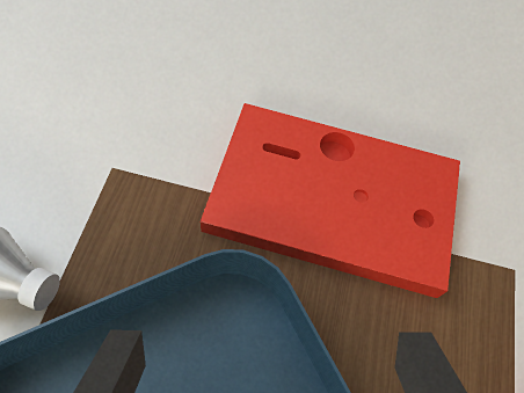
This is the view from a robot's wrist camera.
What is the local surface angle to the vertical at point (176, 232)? 90°
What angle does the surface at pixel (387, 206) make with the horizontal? 0°
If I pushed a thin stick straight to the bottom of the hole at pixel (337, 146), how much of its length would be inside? 0.6 in
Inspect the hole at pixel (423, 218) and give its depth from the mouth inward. 0.4 in
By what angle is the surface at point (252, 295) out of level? 0°
